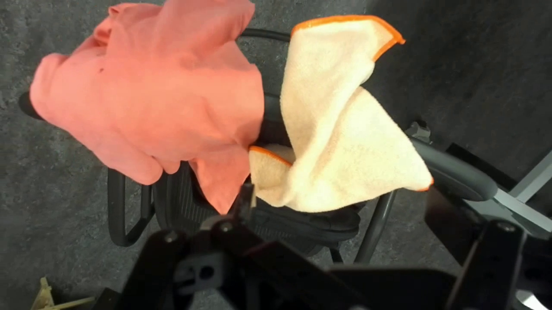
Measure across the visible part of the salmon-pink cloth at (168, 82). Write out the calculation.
Physical span ≈ 18.0 cm
Edge pixels: (77, 48), (263, 117)
Apparent span = sqrt((263 - 77)^2 + (117 - 48)^2) = 198 px
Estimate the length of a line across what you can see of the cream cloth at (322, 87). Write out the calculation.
Physical span ≈ 16.9 cm
Edge pixels: (309, 20), (347, 205)
Apparent span = sqrt((347 - 309)^2 + (205 - 20)^2) = 189 px
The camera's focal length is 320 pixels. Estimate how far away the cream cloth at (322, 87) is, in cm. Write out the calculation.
Distance = focal length * physical span / apparent span = 320 * 16.9 / 189 = 28.6 cm
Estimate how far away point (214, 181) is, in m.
0.434
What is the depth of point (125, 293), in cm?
8.4
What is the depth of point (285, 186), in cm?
26.6
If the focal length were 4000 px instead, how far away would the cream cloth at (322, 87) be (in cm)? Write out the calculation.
Distance = focal length * physical span / apparent span = 4000 * 16.9 / 189 = 357.7 cm
